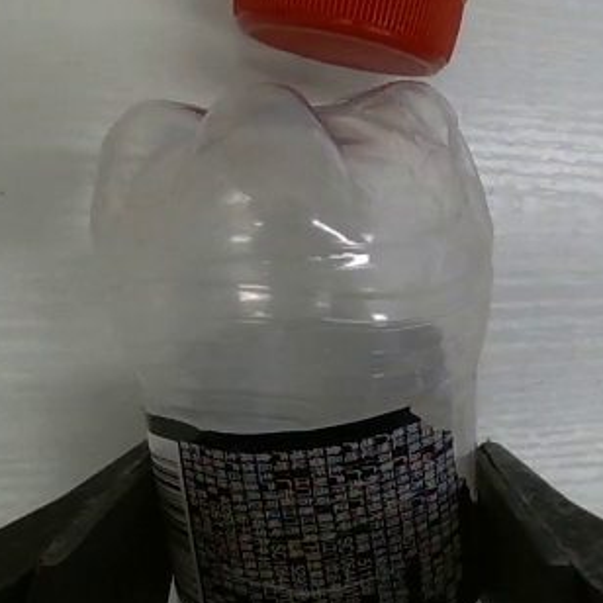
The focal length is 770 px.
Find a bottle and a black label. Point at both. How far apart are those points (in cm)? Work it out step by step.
Bottle: pixel (294, 251), depth ~ 10.9 cm
Black label: pixel (320, 545), depth ~ 11.2 cm
Gap across the image ~ 4.3 cm
Depth gap = 11.2 - 10.9 = 0.3 cm
Total distance = sqrt(gap across the image**2 + depth gap**2) = sqrt(4.3**2 + 0.3**2) = 4.3 cm
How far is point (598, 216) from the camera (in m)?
0.18
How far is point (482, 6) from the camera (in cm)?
16.3
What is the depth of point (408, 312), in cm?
11.4
